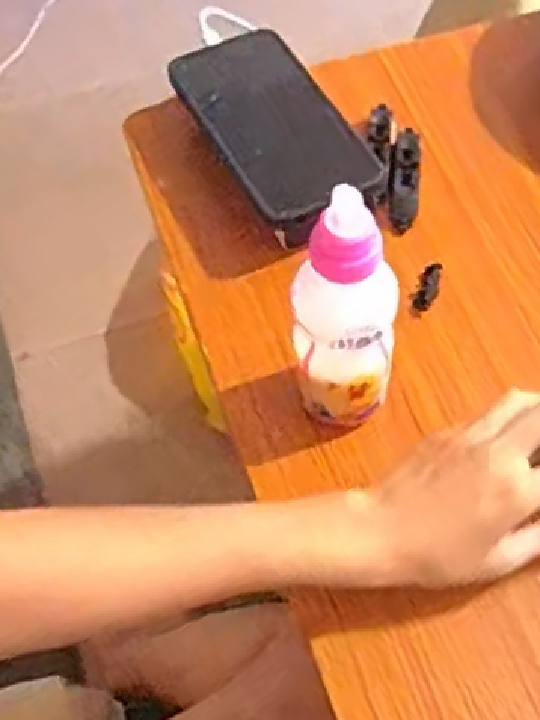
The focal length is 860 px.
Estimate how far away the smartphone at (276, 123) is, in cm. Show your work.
Edges: (177, 58), (304, 240)
Real span across the line of sight: about 14.1 cm
Span in the image = sqrt((304 - 177)^2 + (240 - 58)^2) = 222 px
Depth = focal length * real span / span in the image = 860 * 14.1 / 222 = 54.6 cm
